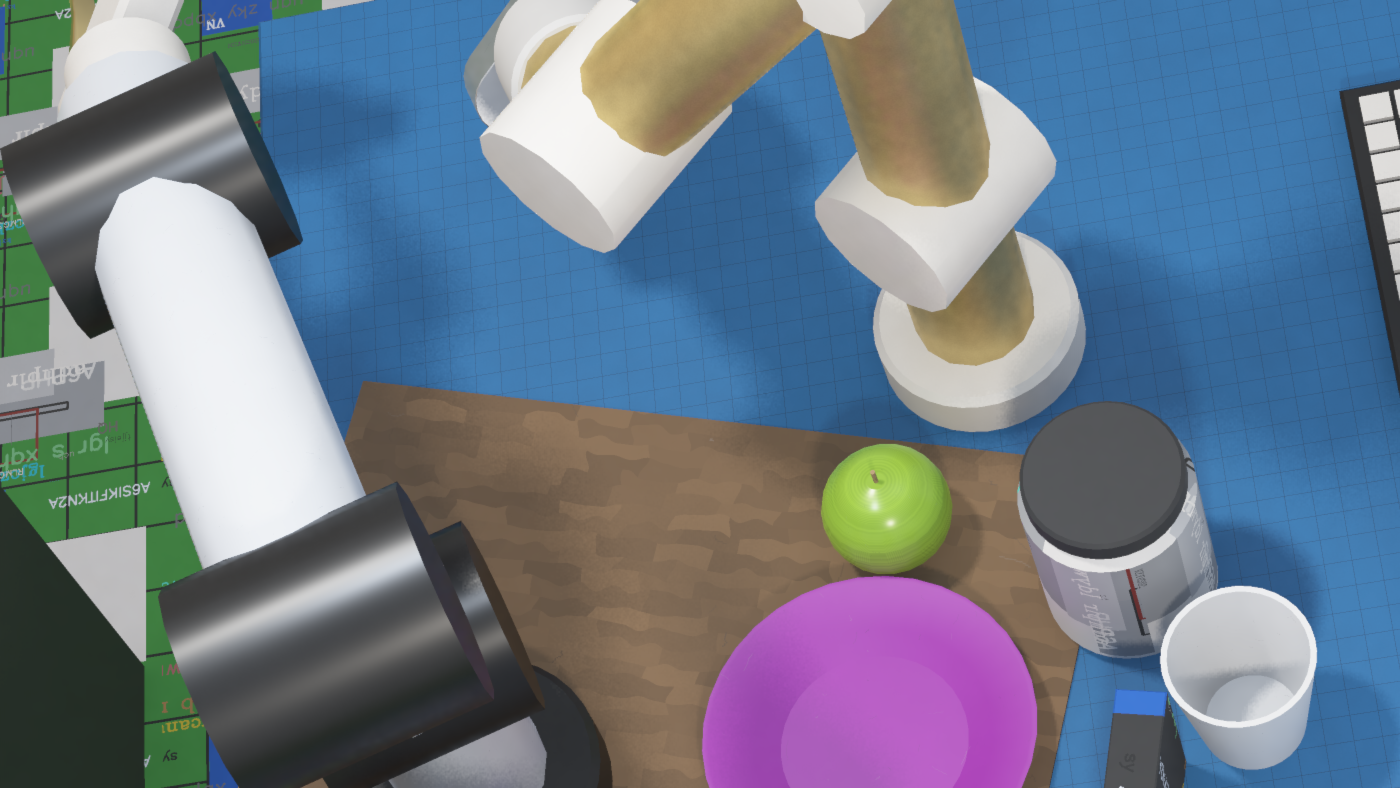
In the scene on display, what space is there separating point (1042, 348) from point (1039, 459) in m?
0.15

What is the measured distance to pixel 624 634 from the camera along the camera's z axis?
6.873 feet

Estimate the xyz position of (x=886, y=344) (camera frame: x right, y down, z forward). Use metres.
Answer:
(0.099, -0.026, 2.107)

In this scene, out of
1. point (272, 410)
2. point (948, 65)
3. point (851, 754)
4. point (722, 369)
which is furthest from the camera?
point (722, 369)

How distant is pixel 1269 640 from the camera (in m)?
1.97

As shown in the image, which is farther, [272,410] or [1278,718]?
[1278,718]

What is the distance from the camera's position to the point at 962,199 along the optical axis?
1954 mm

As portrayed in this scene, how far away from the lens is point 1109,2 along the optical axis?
2.22 m

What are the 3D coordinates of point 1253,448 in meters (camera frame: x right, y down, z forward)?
(0.290, 0.029, 2.069)

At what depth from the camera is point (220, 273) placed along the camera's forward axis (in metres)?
1.76

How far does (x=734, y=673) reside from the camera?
80.60 inches

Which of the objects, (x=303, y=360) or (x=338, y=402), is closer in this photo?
(x=303, y=360)

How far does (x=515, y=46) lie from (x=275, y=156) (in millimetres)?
345

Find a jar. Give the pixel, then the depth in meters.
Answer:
(1115, 526), 1.921 meters

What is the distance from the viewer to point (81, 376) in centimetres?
323.8

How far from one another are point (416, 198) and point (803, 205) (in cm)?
22.8

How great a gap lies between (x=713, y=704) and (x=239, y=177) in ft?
1.34

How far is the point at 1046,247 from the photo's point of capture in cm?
211.8
